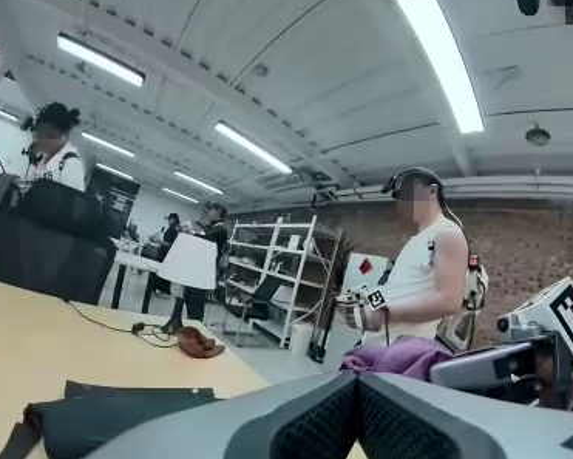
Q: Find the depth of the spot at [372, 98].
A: about 2.12 m
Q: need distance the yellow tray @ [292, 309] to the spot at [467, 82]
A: no yellow tray in this image
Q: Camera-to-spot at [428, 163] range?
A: about 2.67 m
